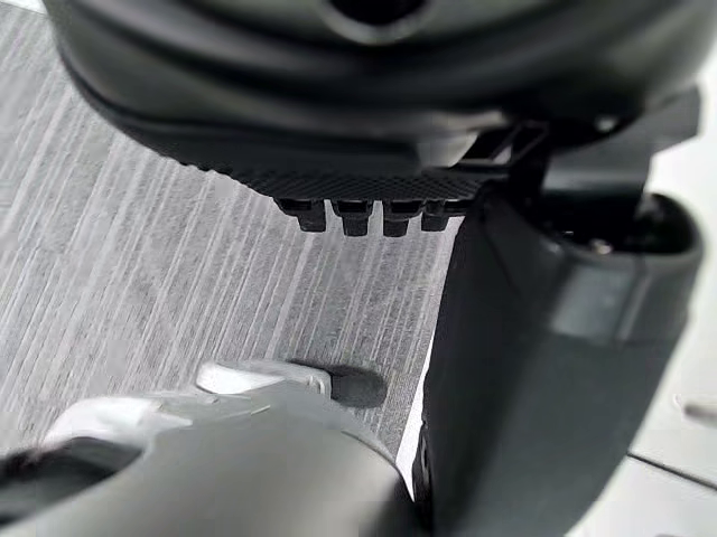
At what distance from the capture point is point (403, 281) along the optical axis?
2.071ft

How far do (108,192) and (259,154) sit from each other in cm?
68.1

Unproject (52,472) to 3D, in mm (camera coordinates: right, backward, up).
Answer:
(-65, -66, -38)

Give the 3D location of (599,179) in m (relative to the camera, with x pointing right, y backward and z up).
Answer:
(0.030, -0.045, 0.014)

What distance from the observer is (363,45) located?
0.132 feet

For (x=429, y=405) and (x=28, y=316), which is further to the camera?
(x=28, y=316)

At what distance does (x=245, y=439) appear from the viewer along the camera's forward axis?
0.08 meters

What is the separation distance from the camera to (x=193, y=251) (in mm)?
579

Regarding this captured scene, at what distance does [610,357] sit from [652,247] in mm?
18

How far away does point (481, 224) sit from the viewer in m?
0.05

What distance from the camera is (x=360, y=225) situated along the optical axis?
0.15 m

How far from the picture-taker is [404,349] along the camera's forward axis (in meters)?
0.62

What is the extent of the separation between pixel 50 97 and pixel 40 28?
143 mm

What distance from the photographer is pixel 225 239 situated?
1.930ft

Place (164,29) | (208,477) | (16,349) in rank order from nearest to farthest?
(164,29), (208,477), (16,349)

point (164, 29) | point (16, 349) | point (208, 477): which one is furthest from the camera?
point (16, 349)

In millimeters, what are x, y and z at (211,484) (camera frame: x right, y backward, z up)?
(-32, -66, -39)

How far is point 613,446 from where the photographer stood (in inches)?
1.96

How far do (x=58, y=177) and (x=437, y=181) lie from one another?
0.75 meters

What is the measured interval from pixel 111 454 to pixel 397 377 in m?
0.57

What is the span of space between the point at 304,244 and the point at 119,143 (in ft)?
1.17

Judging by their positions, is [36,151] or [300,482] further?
[36,151]

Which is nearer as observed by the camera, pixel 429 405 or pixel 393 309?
pixel 429 405
